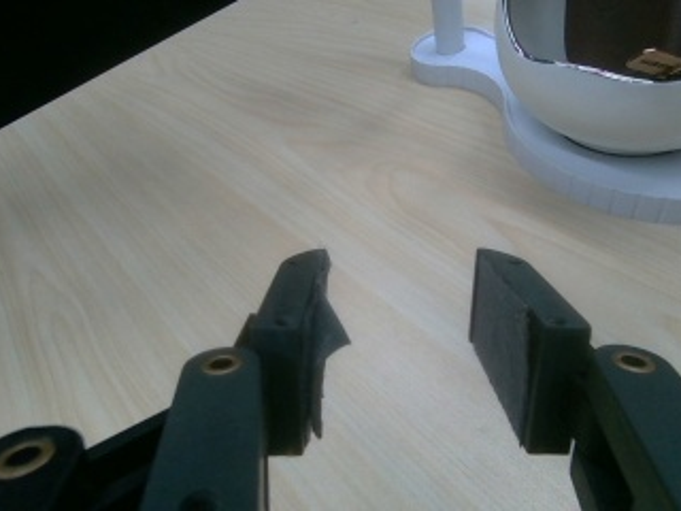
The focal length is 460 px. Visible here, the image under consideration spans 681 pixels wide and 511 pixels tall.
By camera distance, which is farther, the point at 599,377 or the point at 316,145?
the point at 316,145

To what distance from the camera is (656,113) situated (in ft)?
0.57

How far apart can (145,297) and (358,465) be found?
0.495 ft

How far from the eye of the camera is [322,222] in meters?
0.26

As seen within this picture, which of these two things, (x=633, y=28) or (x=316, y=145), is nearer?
(x=633, y=28)

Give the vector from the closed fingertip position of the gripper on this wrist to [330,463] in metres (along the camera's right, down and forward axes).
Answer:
(-0.017, 0.072, 0.063)

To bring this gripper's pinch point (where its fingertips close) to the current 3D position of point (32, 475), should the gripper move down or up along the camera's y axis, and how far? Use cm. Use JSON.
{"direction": "down", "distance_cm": 1.9}

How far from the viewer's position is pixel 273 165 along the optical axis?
307 millimetres

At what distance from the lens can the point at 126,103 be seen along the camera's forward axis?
1.377ft

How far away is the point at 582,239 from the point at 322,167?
157 mm

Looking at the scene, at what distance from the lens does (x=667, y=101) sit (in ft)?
0.55

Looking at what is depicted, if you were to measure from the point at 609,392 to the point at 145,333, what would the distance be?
22.3cm

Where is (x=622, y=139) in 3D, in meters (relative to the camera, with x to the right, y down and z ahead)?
(0.122, -0.050, 0.194)

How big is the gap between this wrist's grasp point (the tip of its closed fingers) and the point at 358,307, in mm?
107

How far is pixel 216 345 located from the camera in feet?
0.73

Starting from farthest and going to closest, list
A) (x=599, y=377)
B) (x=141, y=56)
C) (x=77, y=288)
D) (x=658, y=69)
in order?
(x=141, y=56) → (x=77, y=288) → (x=658, y=69) → (x=599, y=377)

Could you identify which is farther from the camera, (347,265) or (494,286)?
(347,265)

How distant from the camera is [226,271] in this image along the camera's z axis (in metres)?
0.25

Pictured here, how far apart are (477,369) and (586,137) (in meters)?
0.12

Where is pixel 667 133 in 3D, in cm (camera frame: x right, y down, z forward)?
(13.3, -5.0, 18.2)

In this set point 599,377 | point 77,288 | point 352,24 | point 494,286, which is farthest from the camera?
point 352,24

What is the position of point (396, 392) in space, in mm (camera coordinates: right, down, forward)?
(23, 55, 186)

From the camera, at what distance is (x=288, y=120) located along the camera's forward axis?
1.113ft

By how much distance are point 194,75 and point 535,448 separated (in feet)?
1.42

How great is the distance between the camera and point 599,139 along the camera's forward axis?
0.20 m

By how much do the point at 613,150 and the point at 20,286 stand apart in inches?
13.25

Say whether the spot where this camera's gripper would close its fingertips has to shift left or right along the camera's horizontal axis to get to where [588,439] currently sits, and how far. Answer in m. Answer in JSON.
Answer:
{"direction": "right", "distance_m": 0.025}
